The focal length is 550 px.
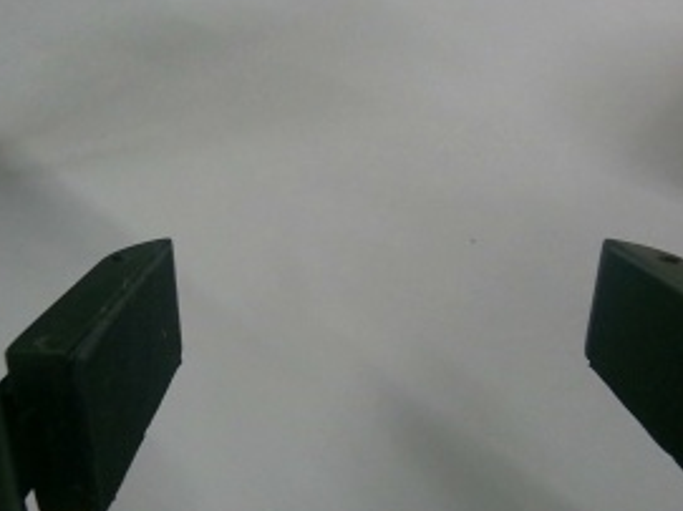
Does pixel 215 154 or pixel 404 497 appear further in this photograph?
pixel 215 154

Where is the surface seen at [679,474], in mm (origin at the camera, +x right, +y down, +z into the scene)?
(83, 54, 136)

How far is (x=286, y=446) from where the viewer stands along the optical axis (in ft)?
0.51

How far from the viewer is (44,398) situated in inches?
2.53

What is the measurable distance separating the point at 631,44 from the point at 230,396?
0.22 m

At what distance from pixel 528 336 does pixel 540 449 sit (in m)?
0.03

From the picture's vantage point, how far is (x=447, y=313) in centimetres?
17.2

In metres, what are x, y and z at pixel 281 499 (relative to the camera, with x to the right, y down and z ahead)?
(-0.016, 0.065, 0.146)

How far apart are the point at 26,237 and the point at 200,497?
0.14 meters

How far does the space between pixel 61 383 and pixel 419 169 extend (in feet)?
0.55

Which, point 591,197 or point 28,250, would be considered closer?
point 591,197

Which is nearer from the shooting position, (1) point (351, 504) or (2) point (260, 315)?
(1) point (351, 504)

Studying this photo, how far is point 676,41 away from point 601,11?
0.128ft

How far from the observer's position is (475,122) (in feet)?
0.73

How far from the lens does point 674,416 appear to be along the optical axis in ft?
0.27

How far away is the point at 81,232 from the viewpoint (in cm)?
22.0

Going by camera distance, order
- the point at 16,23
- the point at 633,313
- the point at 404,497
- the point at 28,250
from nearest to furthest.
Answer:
the point at 633,313
the point at 404,497
the point at 28,250
the point at 16,23

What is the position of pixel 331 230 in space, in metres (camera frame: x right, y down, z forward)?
(-0.004, -0.009, 0.199)

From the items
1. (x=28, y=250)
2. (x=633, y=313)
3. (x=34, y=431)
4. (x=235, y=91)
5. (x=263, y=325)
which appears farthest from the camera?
(x=235, y=91)

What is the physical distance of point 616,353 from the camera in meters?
0.10

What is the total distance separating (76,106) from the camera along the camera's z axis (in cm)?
27.8

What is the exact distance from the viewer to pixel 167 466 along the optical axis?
0.509 feet
